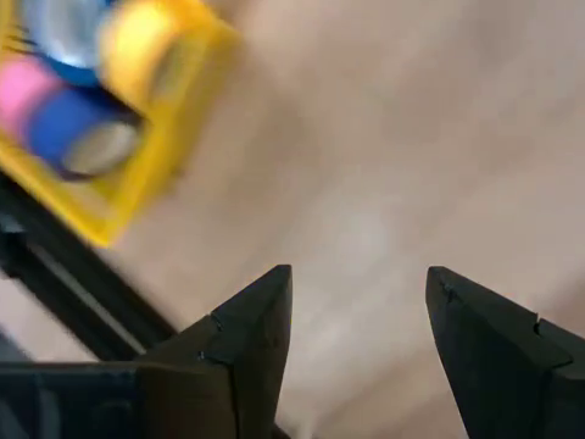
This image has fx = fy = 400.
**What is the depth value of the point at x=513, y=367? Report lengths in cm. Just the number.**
6.3

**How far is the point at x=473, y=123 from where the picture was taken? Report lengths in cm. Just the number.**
18.9

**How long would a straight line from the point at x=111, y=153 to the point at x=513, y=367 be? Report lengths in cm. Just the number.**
23.7

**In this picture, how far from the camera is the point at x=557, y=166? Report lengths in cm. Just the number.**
17.9

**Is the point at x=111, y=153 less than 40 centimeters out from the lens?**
yep

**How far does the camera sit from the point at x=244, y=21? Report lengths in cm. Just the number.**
22.0

